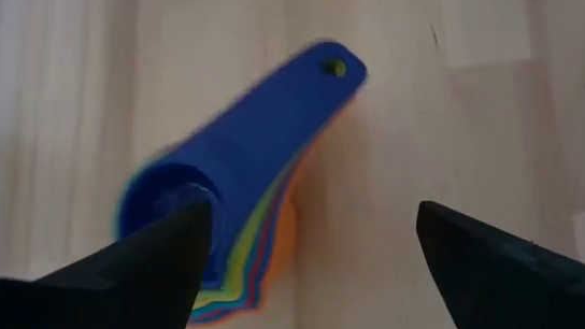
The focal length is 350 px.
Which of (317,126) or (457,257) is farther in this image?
(317,126)

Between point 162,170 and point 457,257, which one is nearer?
point 457,257

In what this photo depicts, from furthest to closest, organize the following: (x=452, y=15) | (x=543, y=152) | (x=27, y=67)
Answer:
(x=27, y=67) → (x=452, y=15) → (x=543, y=152)

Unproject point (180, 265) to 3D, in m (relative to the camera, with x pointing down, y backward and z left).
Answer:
(0.023, -0.081, 0.026)

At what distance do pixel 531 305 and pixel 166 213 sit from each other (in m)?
0.14

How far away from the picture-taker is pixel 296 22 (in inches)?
8.77

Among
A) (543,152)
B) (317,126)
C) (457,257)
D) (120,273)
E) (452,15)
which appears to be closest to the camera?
(120,273)

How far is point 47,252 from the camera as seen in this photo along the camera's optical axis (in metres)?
0.25

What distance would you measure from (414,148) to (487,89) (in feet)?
0.16

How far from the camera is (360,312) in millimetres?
187

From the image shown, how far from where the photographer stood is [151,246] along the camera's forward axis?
0.235ft

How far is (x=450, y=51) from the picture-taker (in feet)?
0.64

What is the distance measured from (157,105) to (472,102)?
199 mm

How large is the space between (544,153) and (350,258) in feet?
0.37

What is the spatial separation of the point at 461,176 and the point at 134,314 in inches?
6.70

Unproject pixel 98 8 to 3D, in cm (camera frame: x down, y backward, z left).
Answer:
(-12.4, -27.1, 15.4)

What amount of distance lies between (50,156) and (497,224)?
0.992 ft

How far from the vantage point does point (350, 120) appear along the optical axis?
0.669 ft

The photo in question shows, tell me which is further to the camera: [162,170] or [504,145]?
[504,145]

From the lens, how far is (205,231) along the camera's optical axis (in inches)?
3.89

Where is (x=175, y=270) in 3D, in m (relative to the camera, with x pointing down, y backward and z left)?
(0.024, -0.078, 0.026)

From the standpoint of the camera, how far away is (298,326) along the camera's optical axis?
0.637ft

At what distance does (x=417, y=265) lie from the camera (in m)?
0.18
